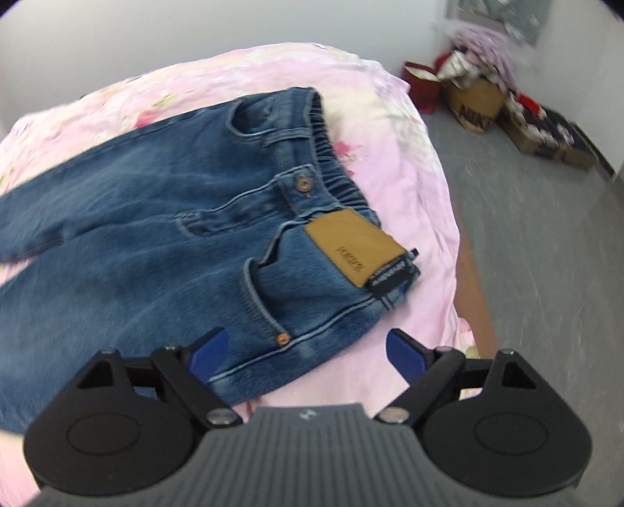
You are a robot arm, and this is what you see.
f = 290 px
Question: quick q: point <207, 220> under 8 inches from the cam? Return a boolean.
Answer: False

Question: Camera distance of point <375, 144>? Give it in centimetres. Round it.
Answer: 34 centimetres

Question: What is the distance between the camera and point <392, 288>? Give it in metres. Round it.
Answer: 0.21 metres

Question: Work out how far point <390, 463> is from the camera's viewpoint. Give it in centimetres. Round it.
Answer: 4 centimetres

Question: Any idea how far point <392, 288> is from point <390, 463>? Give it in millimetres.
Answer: 175 millimetres

